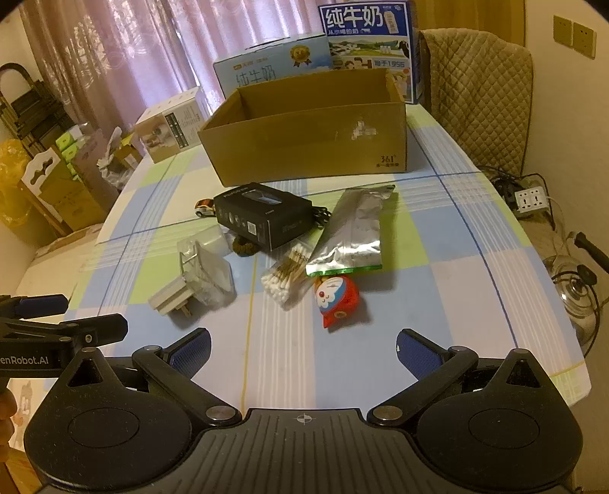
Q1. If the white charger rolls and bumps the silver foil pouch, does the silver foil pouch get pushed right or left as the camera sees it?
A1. right

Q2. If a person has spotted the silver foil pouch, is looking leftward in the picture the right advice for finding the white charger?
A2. yes

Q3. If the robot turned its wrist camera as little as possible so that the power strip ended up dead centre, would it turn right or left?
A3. right

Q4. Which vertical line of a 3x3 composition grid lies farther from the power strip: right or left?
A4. left

